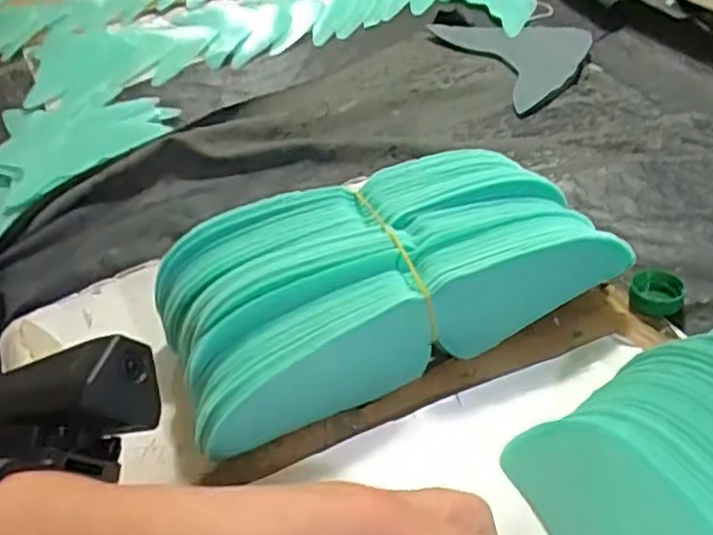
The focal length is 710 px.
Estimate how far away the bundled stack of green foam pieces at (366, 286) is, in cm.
40.4
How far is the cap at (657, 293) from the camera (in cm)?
42.7
